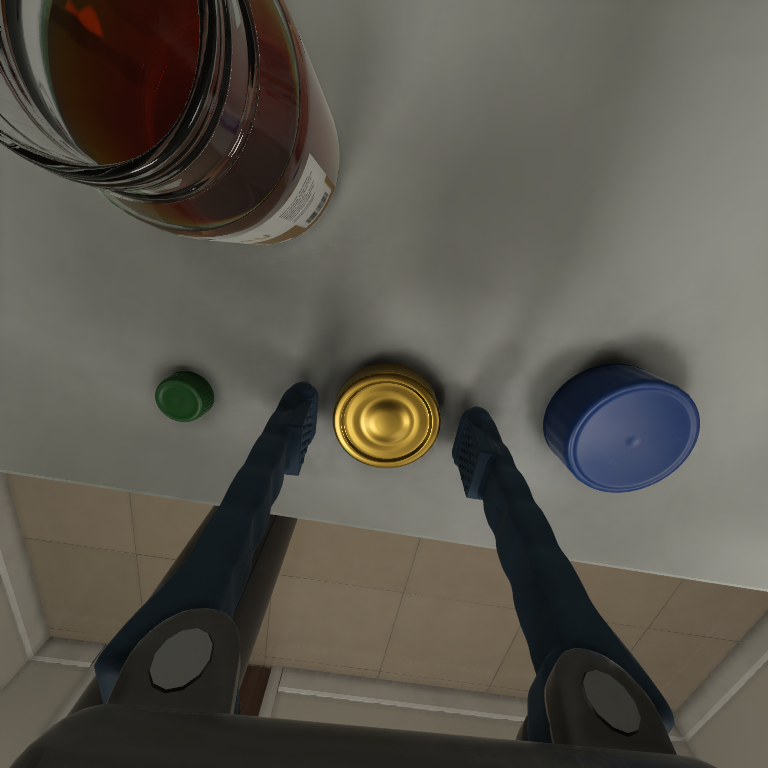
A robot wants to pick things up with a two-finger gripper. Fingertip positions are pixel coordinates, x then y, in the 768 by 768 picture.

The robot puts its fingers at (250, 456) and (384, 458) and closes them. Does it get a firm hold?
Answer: No

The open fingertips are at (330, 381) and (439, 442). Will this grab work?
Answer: Yes

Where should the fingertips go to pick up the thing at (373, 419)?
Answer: [[316, 412], [458, 413]]

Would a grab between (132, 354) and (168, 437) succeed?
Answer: No

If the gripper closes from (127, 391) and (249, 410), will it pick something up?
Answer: Yes

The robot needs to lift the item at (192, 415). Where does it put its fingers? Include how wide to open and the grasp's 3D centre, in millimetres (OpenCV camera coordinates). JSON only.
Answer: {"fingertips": [[155, 358], [220, 427]], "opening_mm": 49, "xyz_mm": [-107, 6, 181]}

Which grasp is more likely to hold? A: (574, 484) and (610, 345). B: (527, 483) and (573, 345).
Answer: A

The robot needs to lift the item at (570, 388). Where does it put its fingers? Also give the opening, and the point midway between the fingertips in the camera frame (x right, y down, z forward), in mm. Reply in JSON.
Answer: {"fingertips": [[549, 474], [672, 360]], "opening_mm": 86, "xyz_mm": [122, 20, 180]}

